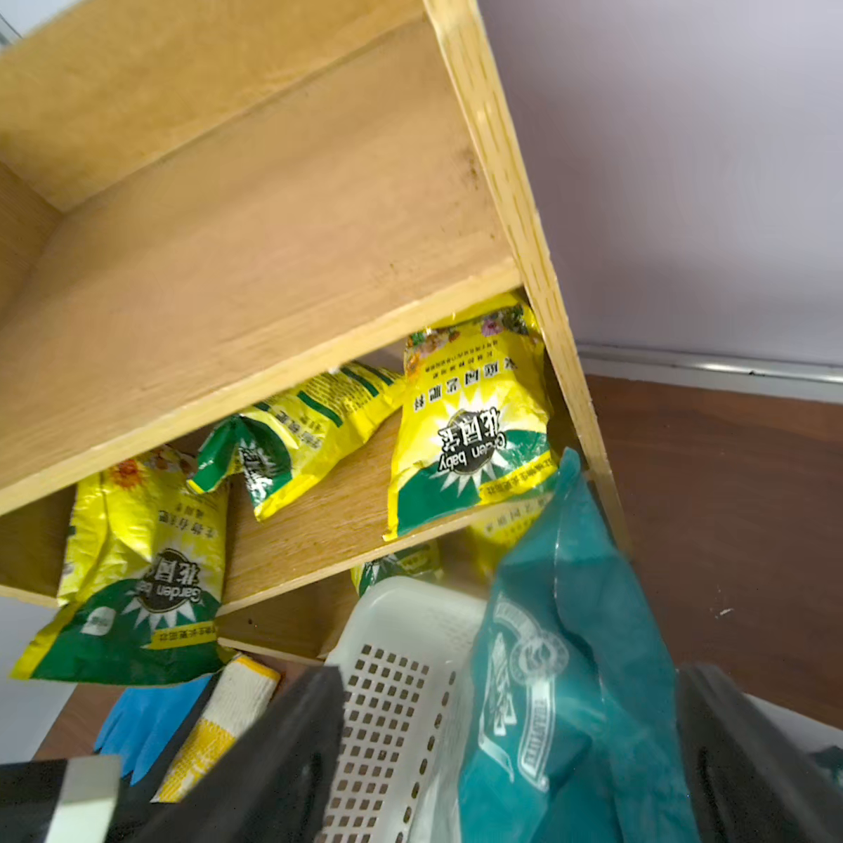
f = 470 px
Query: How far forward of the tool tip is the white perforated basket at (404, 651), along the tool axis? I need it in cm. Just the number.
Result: 20.9
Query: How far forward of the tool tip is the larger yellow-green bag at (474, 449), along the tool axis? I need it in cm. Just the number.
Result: 17.1
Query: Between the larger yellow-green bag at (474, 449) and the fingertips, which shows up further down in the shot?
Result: the fingertips
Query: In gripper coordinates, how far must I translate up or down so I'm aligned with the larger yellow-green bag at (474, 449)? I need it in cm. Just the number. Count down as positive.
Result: 4.4
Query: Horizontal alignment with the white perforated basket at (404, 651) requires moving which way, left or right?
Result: left
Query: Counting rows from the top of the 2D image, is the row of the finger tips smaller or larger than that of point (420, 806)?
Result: smaller
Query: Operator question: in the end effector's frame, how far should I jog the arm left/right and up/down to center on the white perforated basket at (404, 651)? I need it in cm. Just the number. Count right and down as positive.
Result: -6.5, 24.6
